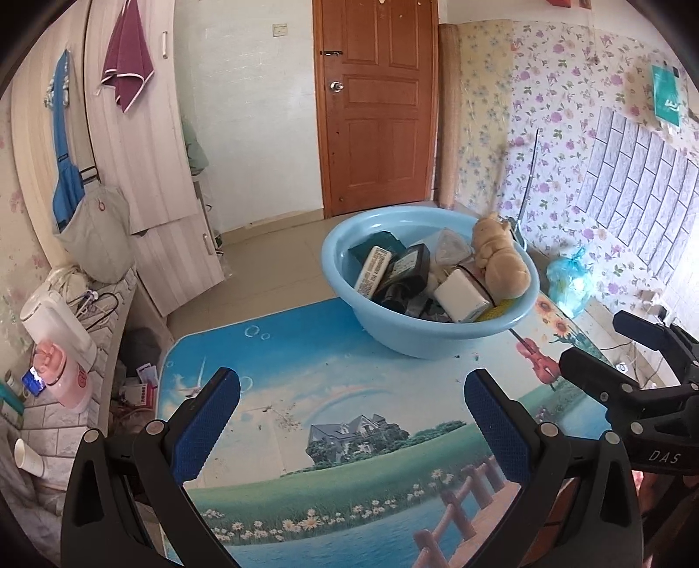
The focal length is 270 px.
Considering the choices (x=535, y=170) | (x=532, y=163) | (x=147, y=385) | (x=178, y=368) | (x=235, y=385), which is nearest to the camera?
(x=235, y=385)

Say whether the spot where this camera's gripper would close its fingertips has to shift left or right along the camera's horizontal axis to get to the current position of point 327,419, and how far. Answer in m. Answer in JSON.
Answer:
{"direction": "left", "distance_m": 0.023}

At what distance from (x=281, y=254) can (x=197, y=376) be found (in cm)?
125.7

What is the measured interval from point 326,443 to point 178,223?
0.952 m

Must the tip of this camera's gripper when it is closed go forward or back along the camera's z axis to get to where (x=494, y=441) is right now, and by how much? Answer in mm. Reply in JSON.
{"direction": "back", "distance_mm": 56}

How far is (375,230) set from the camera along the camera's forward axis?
380mm

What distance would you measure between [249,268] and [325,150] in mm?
856

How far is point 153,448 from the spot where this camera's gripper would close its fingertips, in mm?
98

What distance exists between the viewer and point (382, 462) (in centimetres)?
20.6

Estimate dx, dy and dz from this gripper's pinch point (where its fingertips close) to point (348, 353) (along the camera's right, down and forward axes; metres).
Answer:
(-0.003, 0.036, 0.175)

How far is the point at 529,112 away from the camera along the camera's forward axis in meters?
1.005

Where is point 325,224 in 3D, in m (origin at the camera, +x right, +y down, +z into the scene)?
(-0.173, -0.455, 1.747)

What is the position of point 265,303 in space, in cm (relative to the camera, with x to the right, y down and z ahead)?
(-39.2, 4.9, 119.1)

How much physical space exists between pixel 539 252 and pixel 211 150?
1.992 metres

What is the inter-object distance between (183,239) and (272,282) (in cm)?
51.9

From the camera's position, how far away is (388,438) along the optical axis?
0.224m

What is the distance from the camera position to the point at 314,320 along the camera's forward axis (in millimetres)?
349

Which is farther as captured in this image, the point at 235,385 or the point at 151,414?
the point at 151,414

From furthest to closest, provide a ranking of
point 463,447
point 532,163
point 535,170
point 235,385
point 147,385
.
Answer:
1. point 535,170
2. point 532,163
3. point 147,385
4. point 463,447
5. point 235,385

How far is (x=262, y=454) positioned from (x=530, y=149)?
1733mm

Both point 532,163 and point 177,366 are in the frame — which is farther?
point 532,163

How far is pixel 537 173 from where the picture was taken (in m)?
1.147

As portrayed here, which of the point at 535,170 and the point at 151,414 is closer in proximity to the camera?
the point at 151,414

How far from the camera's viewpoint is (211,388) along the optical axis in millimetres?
87

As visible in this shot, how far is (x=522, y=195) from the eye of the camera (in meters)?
1.302

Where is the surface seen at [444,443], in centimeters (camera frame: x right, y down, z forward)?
(8.8, 14.3, 21.4)

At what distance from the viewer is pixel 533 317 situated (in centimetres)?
33.2
